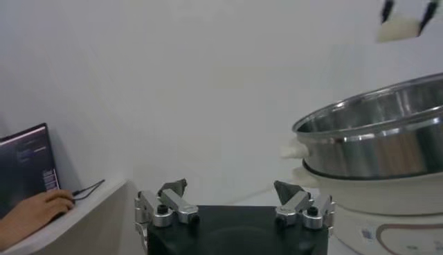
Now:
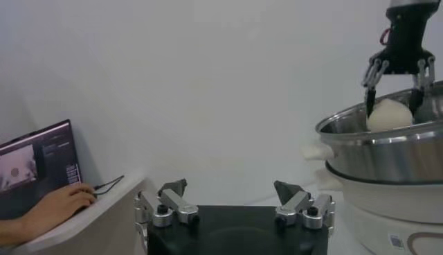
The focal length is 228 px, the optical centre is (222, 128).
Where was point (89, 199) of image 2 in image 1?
[67, 205]
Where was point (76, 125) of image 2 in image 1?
[53, 129]
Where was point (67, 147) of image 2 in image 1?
[44, 151]
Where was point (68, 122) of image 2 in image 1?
[45, 126]
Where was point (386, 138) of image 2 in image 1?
[356, 136]
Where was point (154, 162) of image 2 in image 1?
[136, 165]
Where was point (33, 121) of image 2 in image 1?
[6, 127]
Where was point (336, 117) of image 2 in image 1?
[312, 117]
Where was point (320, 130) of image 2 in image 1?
[297, 130]
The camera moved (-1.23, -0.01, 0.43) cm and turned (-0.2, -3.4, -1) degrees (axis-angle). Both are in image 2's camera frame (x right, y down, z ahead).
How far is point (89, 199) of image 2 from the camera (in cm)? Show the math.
Same point in image 1: (67, 205)
Lens distortion: small
Corrected for the turn = (67, 205) rotated by (0.2, 3.4, 1) degrees = (85, 199)
Disparity in x = 85 - 89 = -4 px, too small to triangulate
Estimated depth ≈ 56.4 cm
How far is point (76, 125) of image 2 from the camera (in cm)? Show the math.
Same point in image 1: (53, 129)
Lens distortion: small
Corrected for the turn = (53, 129) rotated by (0.2, 3.4, 1) degrees = (73, 125)
Disparity in x = 73 - 76 = -3 px, too small to triangulate
Estimated depth ≈ 76.6 cm
